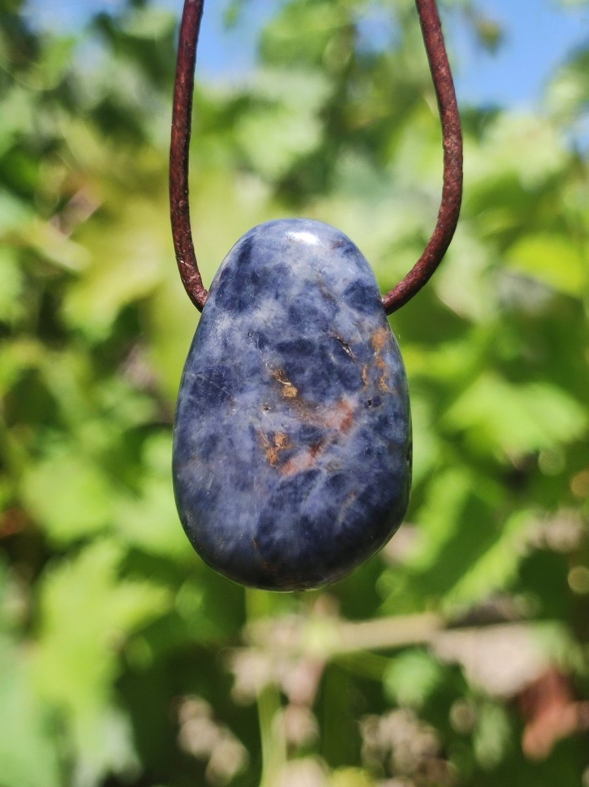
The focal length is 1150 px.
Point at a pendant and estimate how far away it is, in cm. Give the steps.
Pixel: (293, 414)
Endpoints: (286, 587), (299, 219)
Apparent size = √((299 − 286)² + (587 − 219)²) = 368 px
Actual size ≈ 3.6 cm
Depth = focal length × actual size / apparent size = 1150 × 3.6 / 368 = 11.2 cm
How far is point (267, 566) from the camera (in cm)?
11.0
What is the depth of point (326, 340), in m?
0.113
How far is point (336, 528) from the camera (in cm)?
11.0
